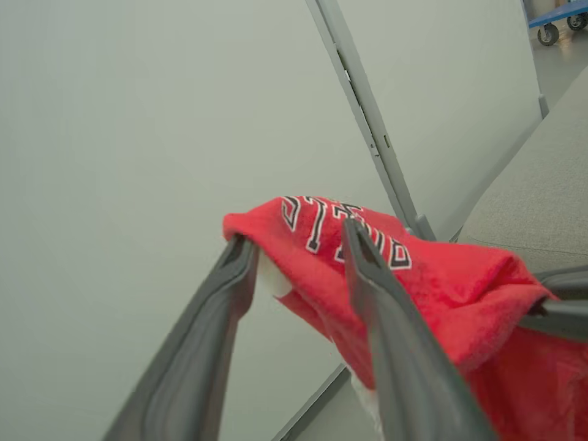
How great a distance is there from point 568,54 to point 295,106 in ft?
8.32

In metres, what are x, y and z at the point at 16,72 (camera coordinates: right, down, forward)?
(-0.355, -0.189, 0.359)

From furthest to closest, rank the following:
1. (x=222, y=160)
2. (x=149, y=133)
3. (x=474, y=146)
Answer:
(x=474, y=146) → (x=222, y=160) → (x=149, y=133)

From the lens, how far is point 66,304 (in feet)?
1.38

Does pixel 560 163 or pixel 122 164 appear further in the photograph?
pixel 560 163

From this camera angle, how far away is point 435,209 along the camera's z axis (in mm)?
866

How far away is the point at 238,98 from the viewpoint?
1.750 ft

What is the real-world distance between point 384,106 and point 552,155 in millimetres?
357

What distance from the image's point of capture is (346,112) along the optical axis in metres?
0.68

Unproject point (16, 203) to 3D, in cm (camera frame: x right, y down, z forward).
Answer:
(-36.2, -2.2, 37.6)

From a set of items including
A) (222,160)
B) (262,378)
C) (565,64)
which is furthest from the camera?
(565,64)

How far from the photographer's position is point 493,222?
51.9cm

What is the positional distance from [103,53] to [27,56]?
0.301ft

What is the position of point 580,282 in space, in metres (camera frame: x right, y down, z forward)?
(0.114, 0.025, 0.117)

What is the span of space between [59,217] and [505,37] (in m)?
1.32

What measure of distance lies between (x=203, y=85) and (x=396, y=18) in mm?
532

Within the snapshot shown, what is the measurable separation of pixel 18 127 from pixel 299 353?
2.027 ft

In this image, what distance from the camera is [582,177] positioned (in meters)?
0.47

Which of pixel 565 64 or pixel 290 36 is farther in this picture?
pixel 565 64

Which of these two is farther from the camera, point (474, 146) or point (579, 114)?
point (474, 146)

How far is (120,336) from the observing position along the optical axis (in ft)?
1.52

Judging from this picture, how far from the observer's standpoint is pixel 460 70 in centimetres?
86.1

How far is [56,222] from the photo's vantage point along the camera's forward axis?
40.4cm
